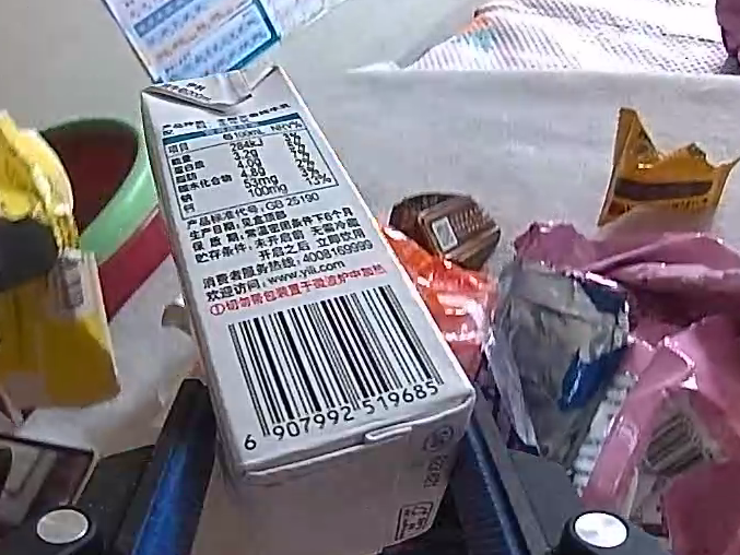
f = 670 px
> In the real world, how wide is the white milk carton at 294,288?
3.8 centimeters
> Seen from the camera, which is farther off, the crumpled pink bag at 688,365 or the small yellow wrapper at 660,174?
The small yellow wrapper
